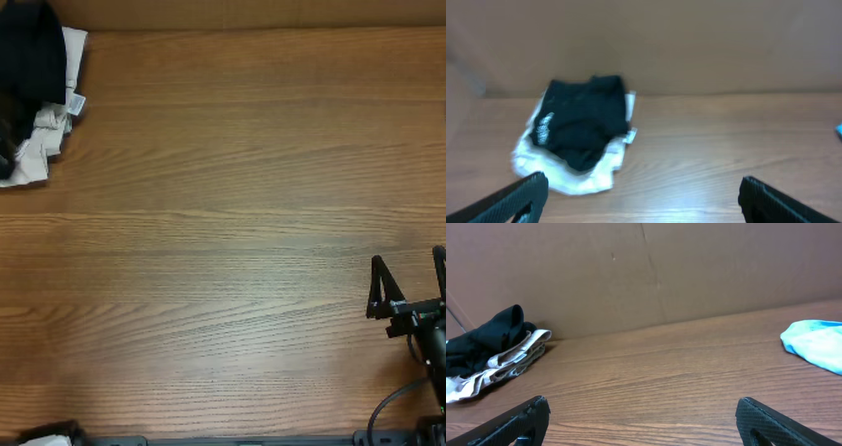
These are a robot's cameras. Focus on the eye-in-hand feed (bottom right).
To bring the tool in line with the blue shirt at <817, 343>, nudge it right.
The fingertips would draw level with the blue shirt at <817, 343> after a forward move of 244 millimeters.
